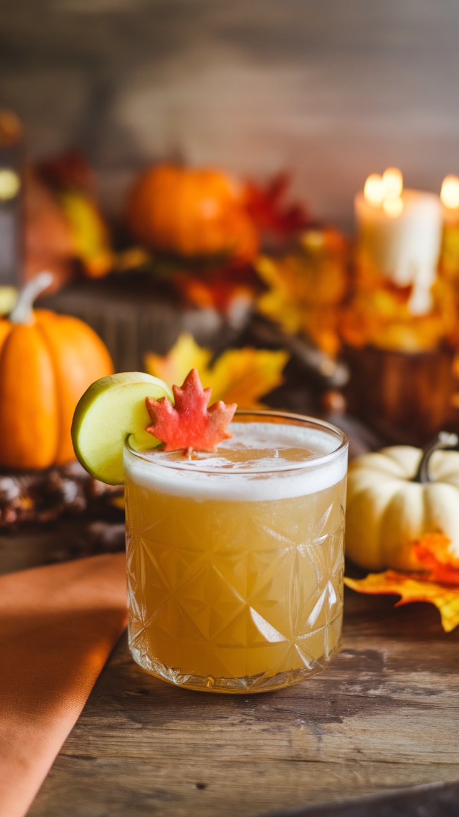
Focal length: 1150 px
From the viewpoint of this photo, the lit candle @ <400, 235> is 30.5 inches away.
The camera depth at the orange cocktail drink is 17.2 inches.
From where the picture was taken, the glass rim is about 16.7 inches away.
Going straight from the lit candle @ <400, 235> to the orange pumpkin @ <192, 212> covers 7.4 inches.
